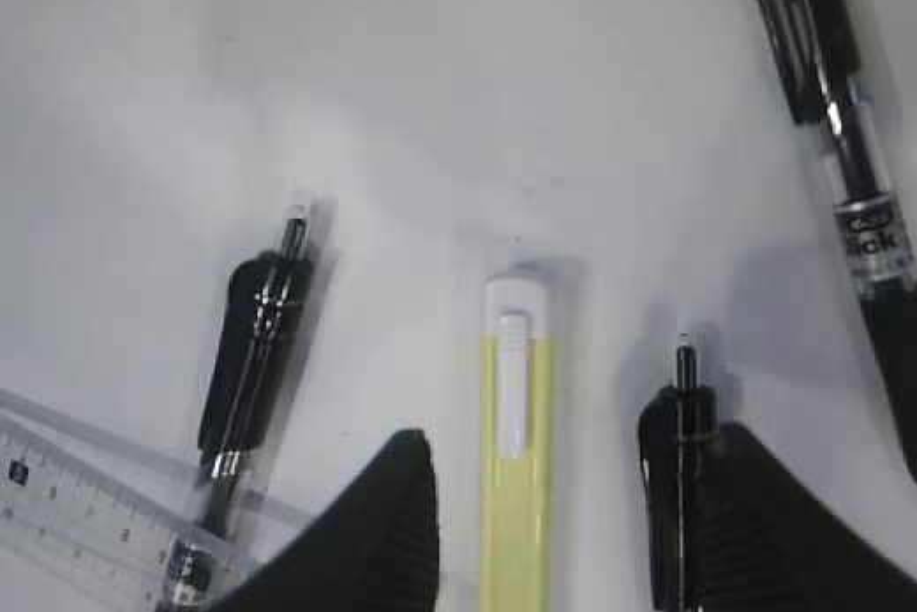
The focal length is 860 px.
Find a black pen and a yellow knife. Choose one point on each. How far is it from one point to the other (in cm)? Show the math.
Black pen: at (679, 552), depth ≈ 17.8 cm
Yellow knife: at (519, 533), depth ≈ 18.1 cm
Gap in the image plane ≈ 3.3 cm
Depth gap = 18.1 − 17.8 = 0.3 cm
Distance = √(gap in the image plane² + depth gap²) = √(3.3² + 0.3²) = 3.3 cm
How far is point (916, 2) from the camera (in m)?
0.16
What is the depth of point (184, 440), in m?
0.20
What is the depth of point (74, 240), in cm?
19.6
